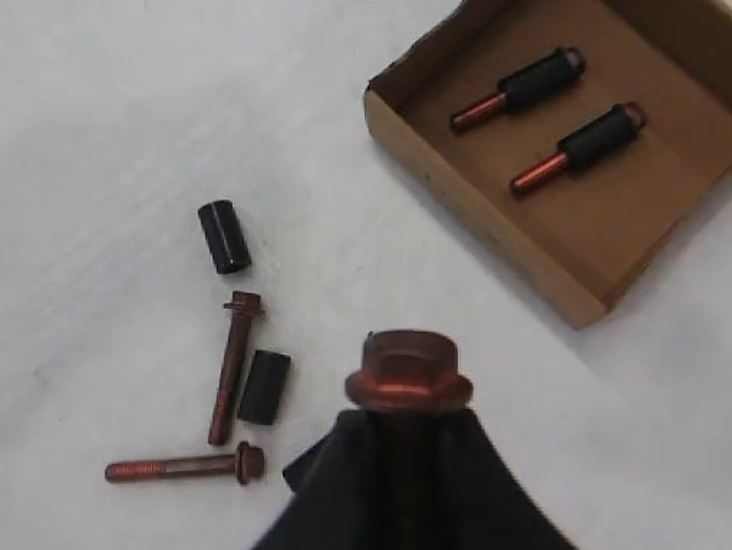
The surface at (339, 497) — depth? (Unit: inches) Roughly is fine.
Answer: About 3 inches
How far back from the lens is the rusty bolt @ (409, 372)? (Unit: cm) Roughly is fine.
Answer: About 10 centimetres
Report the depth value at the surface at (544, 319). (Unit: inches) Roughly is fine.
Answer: About 14 inches
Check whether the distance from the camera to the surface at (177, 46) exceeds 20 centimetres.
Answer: Yep
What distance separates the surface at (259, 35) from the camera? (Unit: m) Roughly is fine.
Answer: About 0.38 metres
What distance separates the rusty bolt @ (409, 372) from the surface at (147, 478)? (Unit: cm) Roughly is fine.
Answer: About 28 centimetres
